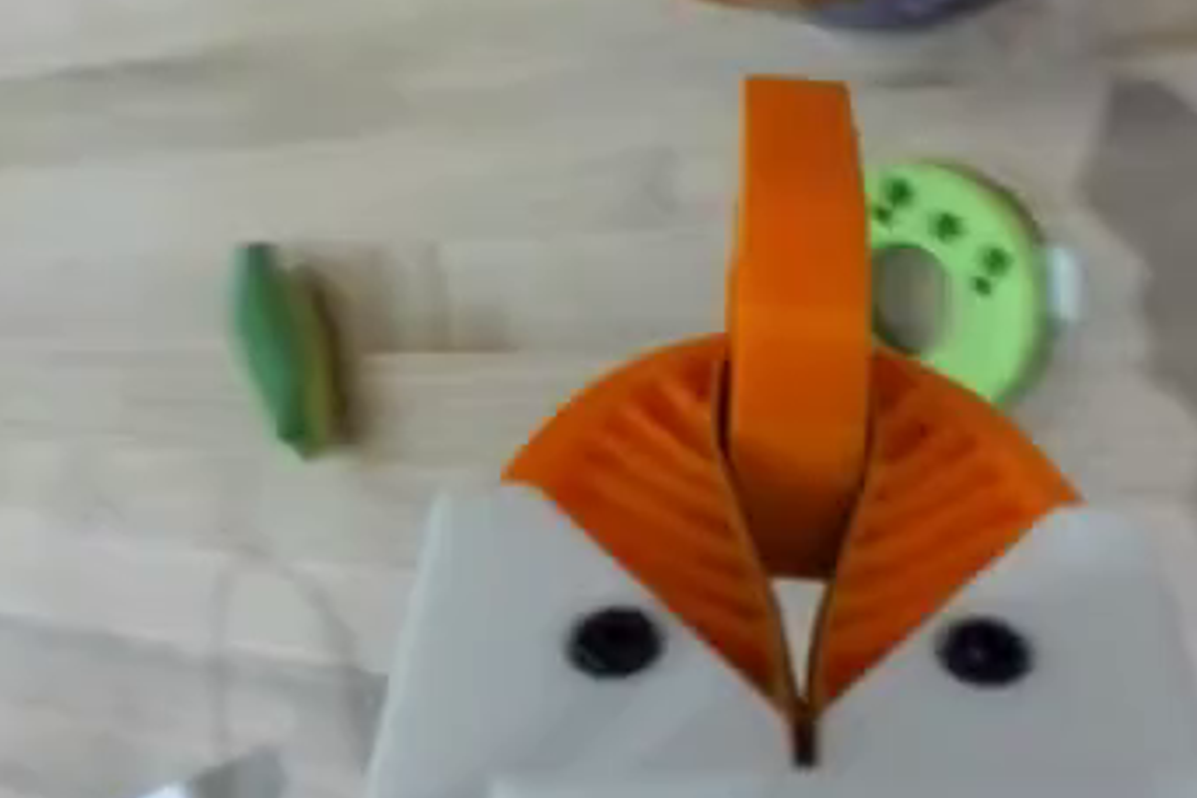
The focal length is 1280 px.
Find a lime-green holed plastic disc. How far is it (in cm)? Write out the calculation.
Position in the image: (943, 211)
Opposite edges: (927, 164), (1010, 398)
Apparent size = √((1010 − 927)² + (398 − 164)²) = 248 px
Real size ≈ 7.9 cm
Distance from the camera = focal length × real size ÷ apparent size = 1280 × 7.9 ÷ 248 = 40.8 cm
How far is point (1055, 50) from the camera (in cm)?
41.1
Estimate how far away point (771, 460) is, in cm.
15.2
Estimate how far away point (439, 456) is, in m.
0.532
